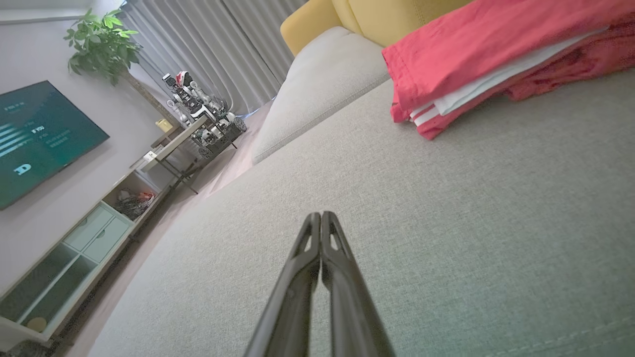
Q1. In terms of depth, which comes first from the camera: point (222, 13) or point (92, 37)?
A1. Weighing point (222, 13) against point (92, 37) for camera distance, the nearer is point (92, 37).

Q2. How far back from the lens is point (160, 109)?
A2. The distance from the camera to point (160, 109) is 3.19 m.

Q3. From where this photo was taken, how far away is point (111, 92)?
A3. Seen from the camera, point (111, 92) lies at a depth of 2.85 m.

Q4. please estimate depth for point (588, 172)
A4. Relative to the camera, point (588, 172) sits at a depth of 0.15 m.

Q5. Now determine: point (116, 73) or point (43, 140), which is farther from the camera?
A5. Of point (116, 73) and point (43, 140), the more distant from the viewpoint is point (116, 73).

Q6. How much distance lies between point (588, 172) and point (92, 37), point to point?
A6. The direct distance between point (588, 172) and point (92, 37) works out to 3.89 m.

